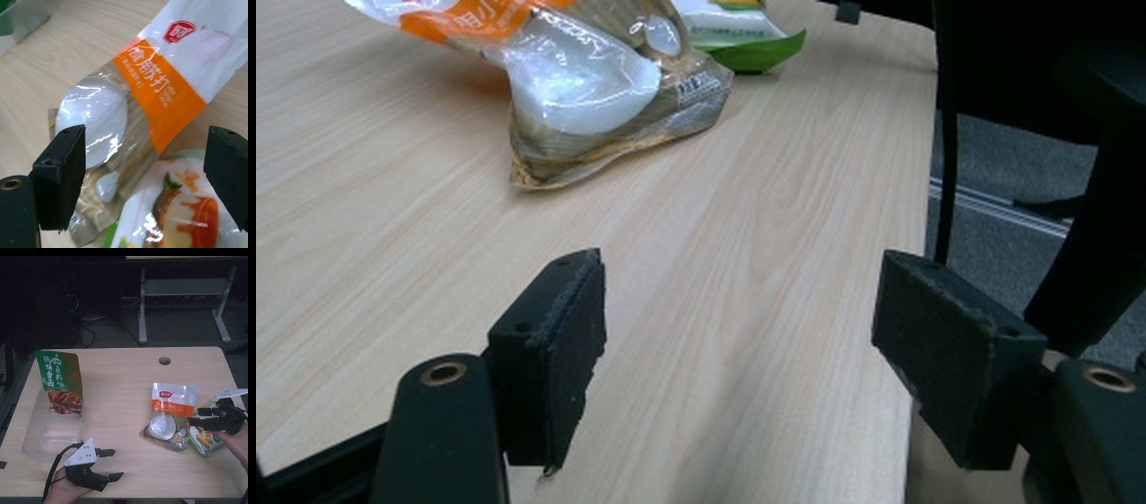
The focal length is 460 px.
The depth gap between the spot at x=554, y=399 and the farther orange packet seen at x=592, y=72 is 161mm.
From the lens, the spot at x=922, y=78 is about 343mm away.
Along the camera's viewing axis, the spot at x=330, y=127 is 245mm out.
